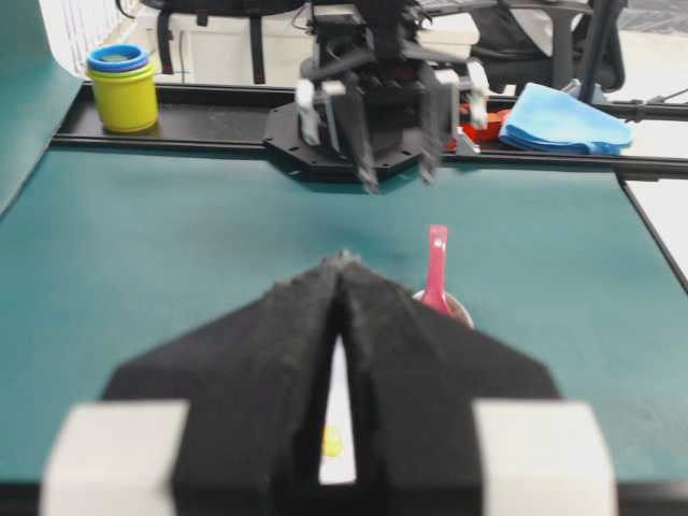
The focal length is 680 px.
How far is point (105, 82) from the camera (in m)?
0.807
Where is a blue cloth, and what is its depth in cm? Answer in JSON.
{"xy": [564, 119], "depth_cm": 89.4}
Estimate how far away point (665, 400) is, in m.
0.517
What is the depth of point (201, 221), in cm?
69.2
